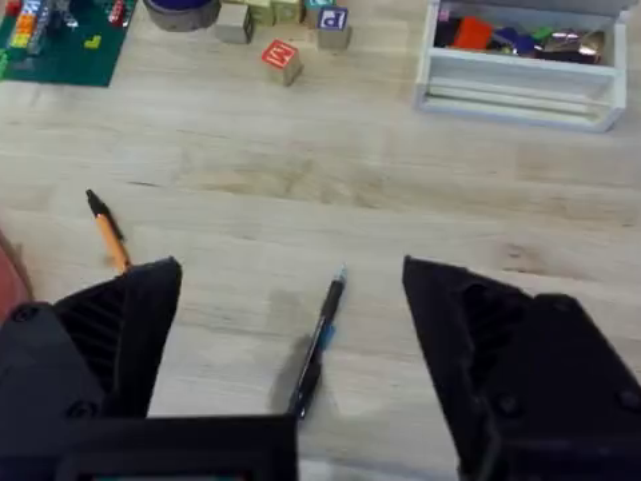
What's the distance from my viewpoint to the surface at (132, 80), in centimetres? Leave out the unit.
52.8
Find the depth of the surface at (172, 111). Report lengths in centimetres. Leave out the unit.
51.2
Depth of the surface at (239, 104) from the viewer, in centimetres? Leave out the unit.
51.2
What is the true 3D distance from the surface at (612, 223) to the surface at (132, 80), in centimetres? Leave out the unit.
50.2
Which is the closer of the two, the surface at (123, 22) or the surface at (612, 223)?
surface at (612, 223)
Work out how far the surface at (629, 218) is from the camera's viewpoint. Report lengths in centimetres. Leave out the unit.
45.4
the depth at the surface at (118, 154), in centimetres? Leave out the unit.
49.7
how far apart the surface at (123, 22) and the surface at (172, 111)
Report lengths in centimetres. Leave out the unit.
14.2
